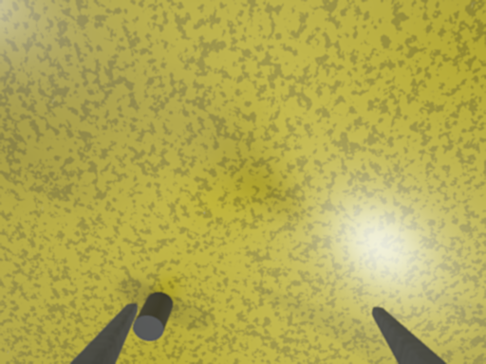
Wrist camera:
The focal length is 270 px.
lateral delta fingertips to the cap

Estimate: 5.6 cm left.

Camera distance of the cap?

The depth is 15.4 cm.

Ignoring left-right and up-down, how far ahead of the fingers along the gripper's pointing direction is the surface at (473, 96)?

4.6 cm forward.

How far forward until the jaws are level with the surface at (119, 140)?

About 5.2 cm along the axis.

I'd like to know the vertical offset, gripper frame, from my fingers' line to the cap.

3.0 cm down.

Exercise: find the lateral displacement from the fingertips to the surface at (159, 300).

Looks like 5.6 cm left.

